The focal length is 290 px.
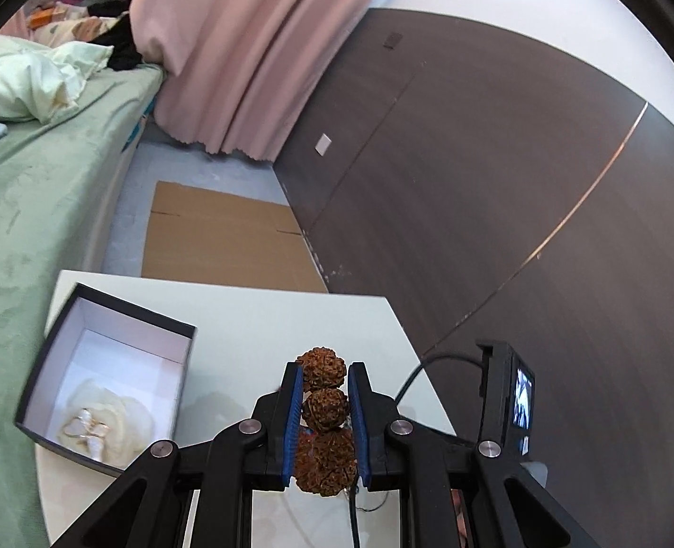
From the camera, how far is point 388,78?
976 millimetres

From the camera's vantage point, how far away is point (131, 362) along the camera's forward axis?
0.612ft

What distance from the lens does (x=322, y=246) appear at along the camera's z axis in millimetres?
1195

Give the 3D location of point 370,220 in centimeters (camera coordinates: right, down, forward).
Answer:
(11.5, -18.5, 99.8)

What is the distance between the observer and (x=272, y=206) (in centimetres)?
137.0

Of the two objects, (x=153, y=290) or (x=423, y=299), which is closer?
(x=153, y=290)

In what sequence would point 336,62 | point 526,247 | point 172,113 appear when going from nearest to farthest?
point 526,247
point 172,113
point 336,62

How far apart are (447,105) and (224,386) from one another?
3.107 feet

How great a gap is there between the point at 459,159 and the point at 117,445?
0.900 metres

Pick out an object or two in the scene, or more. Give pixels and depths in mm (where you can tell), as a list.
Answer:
- open black jewelry box (99, 379): 160 mm
- white table (246, 317): 293 mm
- green bed (13, 232)

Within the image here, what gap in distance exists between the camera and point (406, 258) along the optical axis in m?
0.862

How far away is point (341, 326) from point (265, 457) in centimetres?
29.3

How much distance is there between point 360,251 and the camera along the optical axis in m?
1.023

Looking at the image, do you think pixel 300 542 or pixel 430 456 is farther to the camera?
pixel 300 542

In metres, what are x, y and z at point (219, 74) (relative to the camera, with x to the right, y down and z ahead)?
(-0.548, -0.983, 1.088)

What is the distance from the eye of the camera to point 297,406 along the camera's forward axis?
0.305ft

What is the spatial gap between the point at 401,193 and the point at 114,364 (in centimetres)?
87.9

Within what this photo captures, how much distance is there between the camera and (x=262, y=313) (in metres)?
0.309
